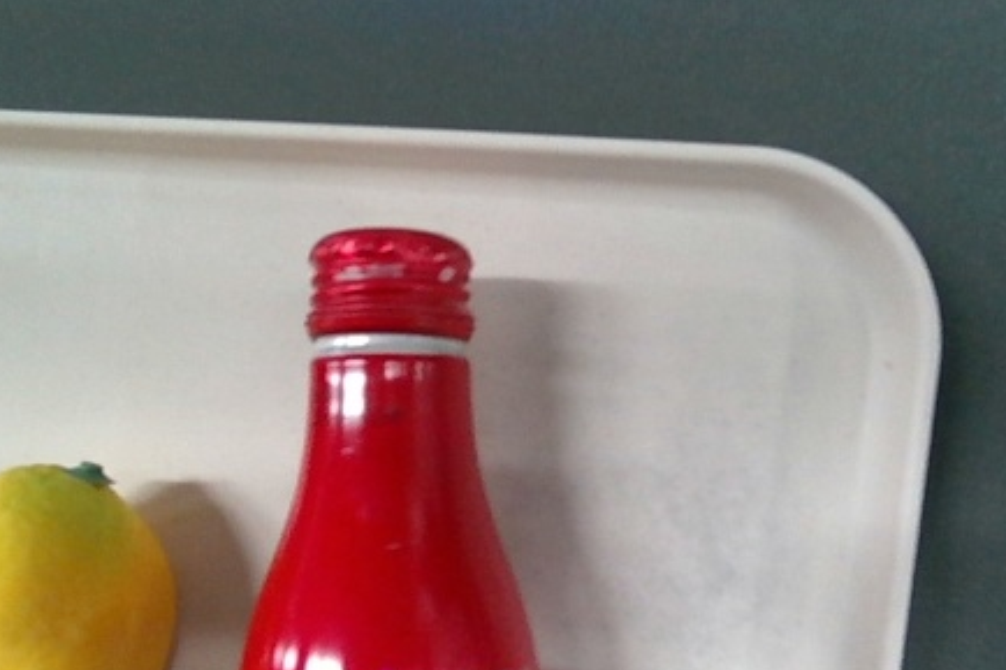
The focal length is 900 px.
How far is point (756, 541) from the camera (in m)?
0.173
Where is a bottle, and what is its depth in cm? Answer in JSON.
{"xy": [390, 659], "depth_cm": 13.3}
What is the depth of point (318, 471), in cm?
14.6
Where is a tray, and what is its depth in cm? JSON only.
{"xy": [712, 402], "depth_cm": 17.7}
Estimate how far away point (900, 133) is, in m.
0.174
